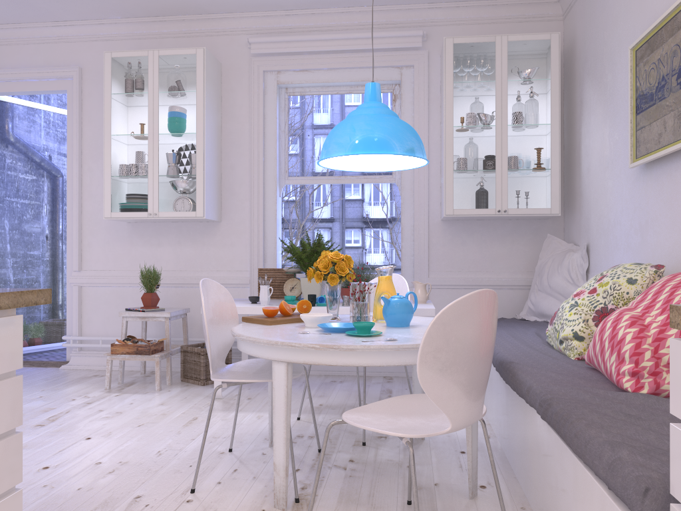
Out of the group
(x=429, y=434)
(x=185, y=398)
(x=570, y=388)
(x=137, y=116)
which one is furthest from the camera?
(x=137, y=116)

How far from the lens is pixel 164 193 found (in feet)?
14.9

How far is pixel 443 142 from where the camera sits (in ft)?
14.1

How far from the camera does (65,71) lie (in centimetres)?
503

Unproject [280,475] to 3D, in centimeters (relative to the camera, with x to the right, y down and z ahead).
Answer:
(-22, 81, 218)

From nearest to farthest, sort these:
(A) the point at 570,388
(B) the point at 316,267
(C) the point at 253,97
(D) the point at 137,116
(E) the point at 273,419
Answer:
(A) the point at 570,388
(E) the point at 273,419
(B) the point at 316,267
(D) the point at 137,116
(C) the point at 253,97

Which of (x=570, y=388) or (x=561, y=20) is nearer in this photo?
(x=570, y=388)

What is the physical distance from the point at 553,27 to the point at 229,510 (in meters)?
4.18

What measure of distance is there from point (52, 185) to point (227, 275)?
7.71ft

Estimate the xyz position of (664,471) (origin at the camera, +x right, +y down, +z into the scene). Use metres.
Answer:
(0.68, 0.45, 1.24)

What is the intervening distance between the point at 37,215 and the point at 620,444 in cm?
574

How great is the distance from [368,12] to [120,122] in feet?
7.01

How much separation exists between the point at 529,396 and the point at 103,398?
9.60 ft

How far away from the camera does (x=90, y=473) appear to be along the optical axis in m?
2.56

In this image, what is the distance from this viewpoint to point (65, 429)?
321 centimetres

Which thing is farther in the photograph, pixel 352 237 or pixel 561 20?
pixel 352 237

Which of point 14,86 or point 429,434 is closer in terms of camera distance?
point 429,434

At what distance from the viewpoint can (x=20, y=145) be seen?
5.62m

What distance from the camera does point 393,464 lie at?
8.77 feet

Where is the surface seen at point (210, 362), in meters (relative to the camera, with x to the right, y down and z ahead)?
(-0.55, 0.45, 2.48)

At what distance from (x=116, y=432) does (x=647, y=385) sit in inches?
102

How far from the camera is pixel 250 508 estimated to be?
2195 millimetres

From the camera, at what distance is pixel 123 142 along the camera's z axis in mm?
4570
